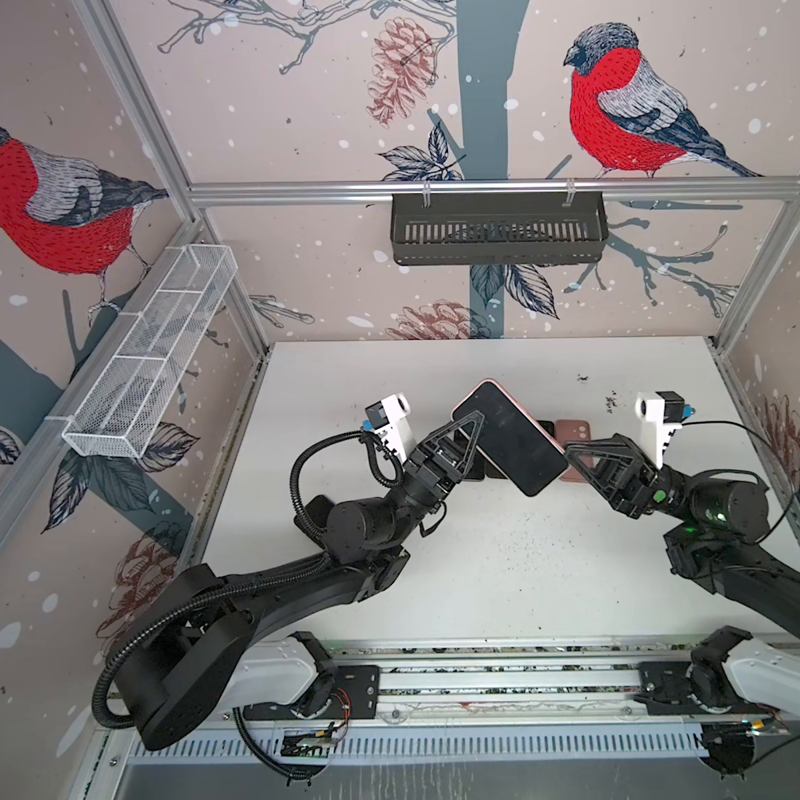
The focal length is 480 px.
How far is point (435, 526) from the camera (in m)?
0.62
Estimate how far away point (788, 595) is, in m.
0.51
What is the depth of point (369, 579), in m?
0.59
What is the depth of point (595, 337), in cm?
125.4
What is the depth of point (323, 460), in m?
0.60
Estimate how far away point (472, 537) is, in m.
0.91
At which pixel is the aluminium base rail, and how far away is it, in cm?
(425, 686), 75.5 cm
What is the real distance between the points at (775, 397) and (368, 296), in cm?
96.9
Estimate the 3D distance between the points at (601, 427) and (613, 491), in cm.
51.9
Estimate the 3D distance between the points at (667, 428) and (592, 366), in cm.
66.0
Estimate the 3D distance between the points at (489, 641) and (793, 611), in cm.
47.4
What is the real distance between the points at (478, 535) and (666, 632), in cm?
35.2
